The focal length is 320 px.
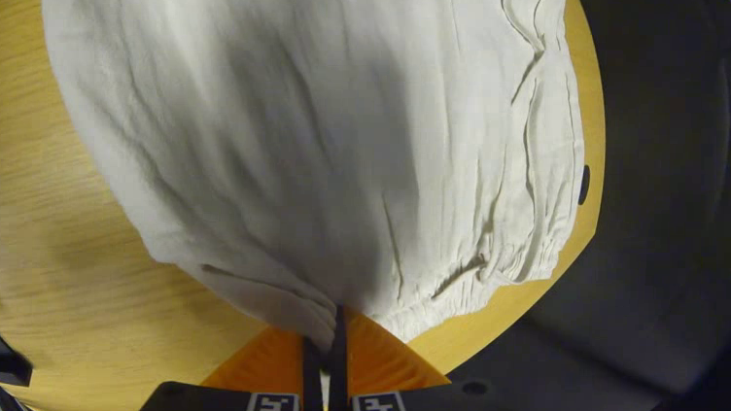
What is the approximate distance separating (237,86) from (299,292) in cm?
10.1

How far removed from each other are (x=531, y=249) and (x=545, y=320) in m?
0.454

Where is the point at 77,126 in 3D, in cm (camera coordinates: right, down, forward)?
(-10.4, -3.0, 7.4)

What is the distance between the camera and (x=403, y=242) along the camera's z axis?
6.18 inches

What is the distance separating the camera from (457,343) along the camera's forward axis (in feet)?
0.815

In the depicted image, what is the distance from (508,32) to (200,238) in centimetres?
24.6

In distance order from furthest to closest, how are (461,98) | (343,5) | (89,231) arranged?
(461,98) → (343,5) → (89,231)

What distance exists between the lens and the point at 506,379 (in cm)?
49.3

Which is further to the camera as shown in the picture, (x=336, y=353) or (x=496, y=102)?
(x=496, y=102)

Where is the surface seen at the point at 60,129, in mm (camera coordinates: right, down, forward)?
(-113, -29, 71)

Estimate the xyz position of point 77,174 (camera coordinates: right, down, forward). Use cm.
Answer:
(-10.8, -1.0, 8.0)

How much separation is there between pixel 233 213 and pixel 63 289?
93 millimetres

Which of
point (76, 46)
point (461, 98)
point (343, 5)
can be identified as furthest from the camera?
point (461, 98)

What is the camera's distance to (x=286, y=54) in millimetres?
110

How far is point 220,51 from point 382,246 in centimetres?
12.2

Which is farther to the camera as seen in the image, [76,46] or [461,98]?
[461,98]

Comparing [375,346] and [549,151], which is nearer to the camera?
[375,346]

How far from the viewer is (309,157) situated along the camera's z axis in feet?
0.408

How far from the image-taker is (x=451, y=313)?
0.202 meters

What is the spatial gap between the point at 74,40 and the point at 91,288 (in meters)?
0.118

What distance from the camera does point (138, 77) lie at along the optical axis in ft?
0.266

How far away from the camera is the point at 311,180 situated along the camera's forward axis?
127mm

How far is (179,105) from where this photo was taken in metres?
0.093
